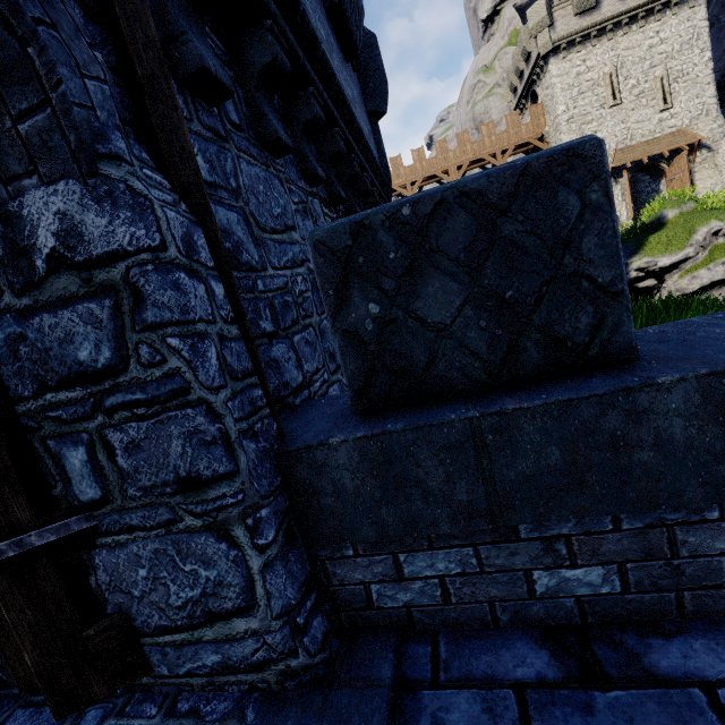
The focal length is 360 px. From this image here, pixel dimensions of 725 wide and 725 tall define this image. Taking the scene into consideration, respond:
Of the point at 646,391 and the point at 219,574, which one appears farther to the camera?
the point at 219,574

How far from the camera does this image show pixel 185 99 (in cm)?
209

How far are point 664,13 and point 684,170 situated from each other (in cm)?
1070

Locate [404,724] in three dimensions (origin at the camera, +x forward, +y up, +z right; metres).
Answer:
(1.42, -1.41, 0.17)

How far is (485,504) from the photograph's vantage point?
1.59 metres

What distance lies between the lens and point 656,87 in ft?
84.8

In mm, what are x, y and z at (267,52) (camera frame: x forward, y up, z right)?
(2867, 2451, -748)

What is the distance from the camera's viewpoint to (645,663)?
1.41 m

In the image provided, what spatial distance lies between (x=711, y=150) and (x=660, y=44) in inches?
322

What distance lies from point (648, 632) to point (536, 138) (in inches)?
1497

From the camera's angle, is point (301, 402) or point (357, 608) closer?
point (357, 608)

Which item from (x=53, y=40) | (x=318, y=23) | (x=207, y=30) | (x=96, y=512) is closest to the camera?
(x=53, y=40)

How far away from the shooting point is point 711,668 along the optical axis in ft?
4.38

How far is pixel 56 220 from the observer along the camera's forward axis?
137 cm

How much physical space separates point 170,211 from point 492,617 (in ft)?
7.49

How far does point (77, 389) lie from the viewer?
59.4 inches

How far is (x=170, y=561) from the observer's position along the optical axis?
5.24 ft

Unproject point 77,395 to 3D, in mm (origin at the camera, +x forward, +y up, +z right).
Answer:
(1515, -140, -1190)

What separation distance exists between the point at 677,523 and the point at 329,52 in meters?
5.94

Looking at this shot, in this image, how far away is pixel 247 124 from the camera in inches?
113

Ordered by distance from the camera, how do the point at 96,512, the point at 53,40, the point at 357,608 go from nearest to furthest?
the point at 53,40 → the point at 96,512 → the point at 357,608

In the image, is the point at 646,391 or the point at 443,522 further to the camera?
the point at 443,522

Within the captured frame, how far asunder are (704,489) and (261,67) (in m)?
3.87
